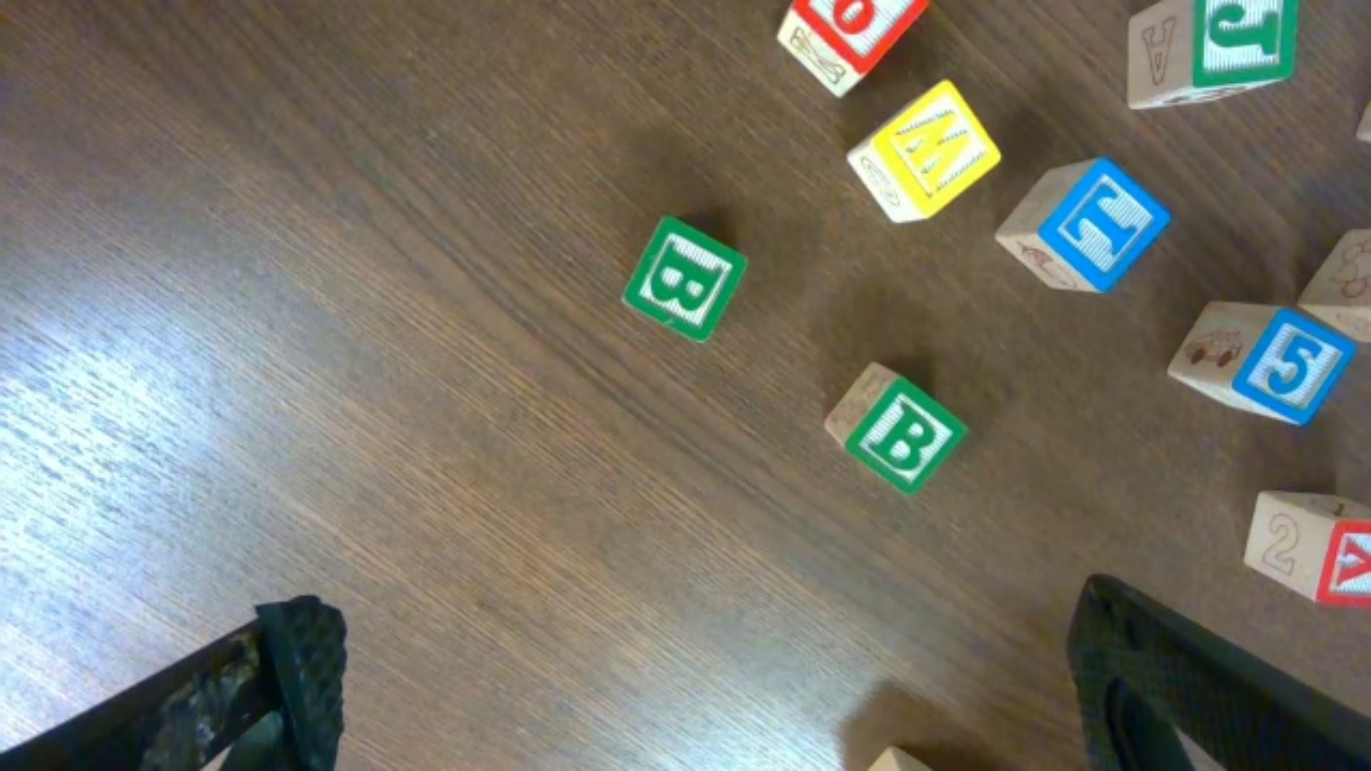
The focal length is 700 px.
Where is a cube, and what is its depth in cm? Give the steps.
Position in the image: (1264, 360)
Edge pixels: (1238, 408), (1286, 310)
Size in pixels = sqrt((1286 - 1238)^2 + (408 - 310)^2) = 109 px
True size ≈ 3.4 cm
Depth = focal length * true size / size in pixels = 700 * 3.4 / 109 = 21.8 cm
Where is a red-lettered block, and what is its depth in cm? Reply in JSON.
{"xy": [845, 54], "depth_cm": 20.4}
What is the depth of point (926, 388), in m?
0.25
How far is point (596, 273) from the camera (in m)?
0.24
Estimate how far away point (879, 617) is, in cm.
26.9
